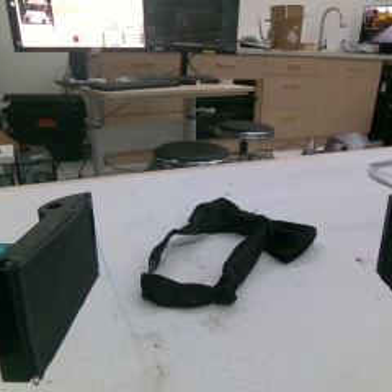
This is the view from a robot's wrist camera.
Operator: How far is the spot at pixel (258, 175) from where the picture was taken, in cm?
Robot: ~43.9cm
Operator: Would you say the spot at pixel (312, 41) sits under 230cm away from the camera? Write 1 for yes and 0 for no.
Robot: 0
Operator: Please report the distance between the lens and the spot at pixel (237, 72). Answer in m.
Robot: ~2.729m
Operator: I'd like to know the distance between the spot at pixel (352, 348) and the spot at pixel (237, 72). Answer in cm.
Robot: ~276.2cm
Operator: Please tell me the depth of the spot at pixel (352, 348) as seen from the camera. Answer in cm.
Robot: ~17.7cm
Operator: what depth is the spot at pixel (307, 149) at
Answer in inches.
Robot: ~109.1in
